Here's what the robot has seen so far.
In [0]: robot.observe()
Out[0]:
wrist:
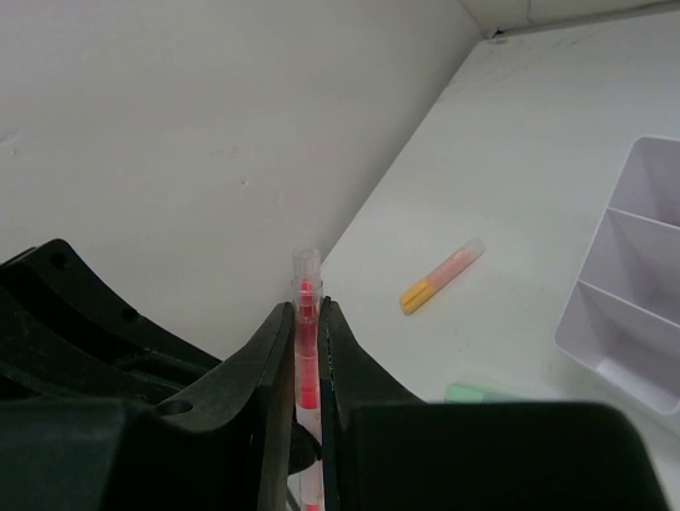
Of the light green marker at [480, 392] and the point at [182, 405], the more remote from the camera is the light green marker at [480, 392].
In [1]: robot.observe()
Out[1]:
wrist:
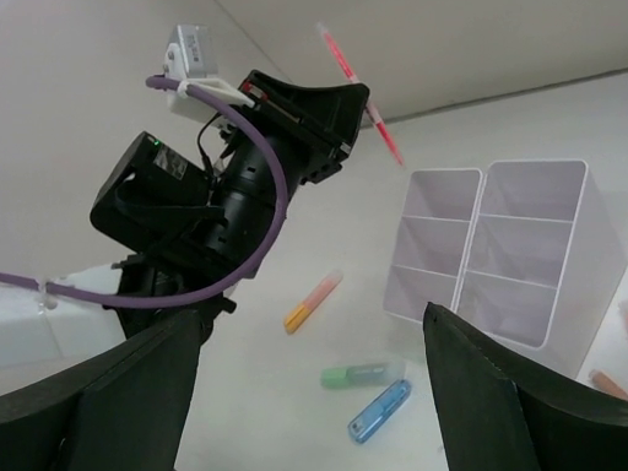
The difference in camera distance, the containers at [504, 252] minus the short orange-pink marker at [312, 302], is -24.2cm.
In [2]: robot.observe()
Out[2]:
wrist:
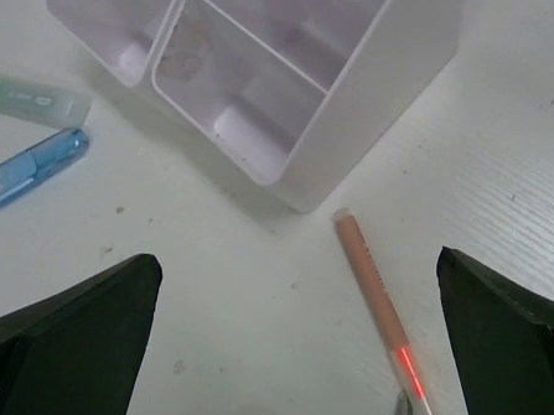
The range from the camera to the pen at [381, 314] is 25.5cm.
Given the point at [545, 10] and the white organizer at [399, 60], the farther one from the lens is the point at [545, 10].
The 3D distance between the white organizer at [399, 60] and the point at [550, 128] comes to 10.0cm.
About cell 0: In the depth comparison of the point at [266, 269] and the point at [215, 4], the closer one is the point at [215, 4].
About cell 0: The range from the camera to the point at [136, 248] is 66.8cm.
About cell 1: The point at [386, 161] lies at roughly 84.3cm from the camera.
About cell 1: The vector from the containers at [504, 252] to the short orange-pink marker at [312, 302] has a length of 31.9cm.
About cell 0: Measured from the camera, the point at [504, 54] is 73.4cm away.
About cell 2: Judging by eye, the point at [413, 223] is 26.6cm from the camera.
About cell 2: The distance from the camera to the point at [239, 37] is 23.5cm.
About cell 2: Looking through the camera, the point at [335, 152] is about 24.4cm away.
